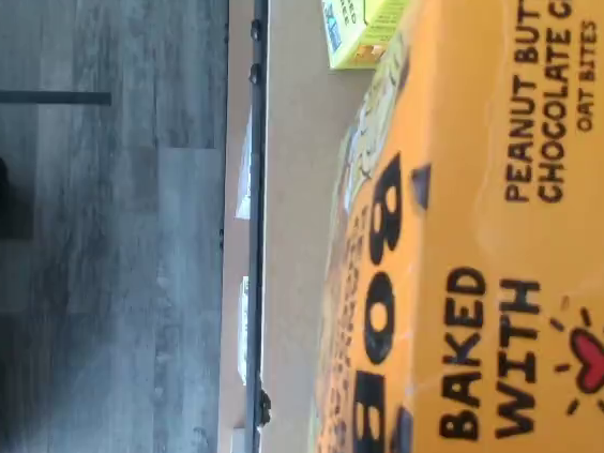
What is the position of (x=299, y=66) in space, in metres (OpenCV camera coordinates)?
(-0.001, -0.066, 0.271)

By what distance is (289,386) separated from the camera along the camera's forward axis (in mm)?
252

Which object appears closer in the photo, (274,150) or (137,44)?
(274,150)

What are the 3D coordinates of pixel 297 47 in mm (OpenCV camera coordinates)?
(-2, -74, 272)

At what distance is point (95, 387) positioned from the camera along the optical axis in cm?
90.9

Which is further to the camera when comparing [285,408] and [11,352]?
[11,352]

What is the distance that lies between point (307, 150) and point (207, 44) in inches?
31.17

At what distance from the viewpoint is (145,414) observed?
0.912 m

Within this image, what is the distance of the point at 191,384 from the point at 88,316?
6.93 inches

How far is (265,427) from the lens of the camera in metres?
0.250

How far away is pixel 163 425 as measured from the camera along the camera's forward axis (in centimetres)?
91.2

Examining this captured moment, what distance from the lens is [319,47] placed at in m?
0.272

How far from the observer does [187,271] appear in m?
0.949

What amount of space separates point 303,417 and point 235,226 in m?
0.646

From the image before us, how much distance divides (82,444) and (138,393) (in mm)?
100

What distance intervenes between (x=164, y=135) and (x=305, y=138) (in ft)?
2.441

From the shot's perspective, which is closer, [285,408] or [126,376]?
[285,408]

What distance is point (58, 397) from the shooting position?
2.956 ft

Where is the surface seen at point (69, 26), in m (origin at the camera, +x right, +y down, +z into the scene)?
(-0.348, -0.299, 0.979)

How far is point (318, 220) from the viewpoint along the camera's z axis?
10.32 inches
